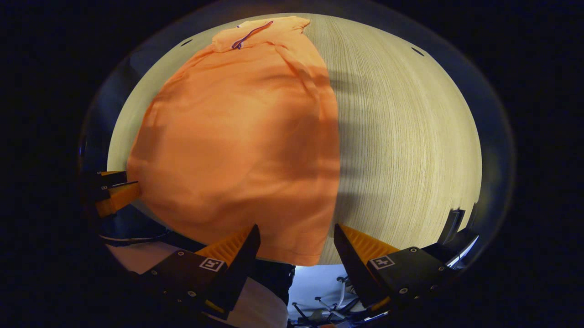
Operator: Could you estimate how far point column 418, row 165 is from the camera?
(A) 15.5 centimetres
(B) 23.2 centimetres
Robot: A
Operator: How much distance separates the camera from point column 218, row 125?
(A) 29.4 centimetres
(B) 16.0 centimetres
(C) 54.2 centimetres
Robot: B
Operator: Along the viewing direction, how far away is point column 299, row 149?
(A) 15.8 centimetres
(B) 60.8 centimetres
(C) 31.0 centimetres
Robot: A
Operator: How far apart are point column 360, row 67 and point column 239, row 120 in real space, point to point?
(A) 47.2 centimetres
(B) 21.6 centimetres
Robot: B
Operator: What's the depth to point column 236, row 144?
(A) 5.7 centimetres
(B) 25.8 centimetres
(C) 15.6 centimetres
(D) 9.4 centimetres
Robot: C
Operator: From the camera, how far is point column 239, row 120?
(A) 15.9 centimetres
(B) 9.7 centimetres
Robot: A
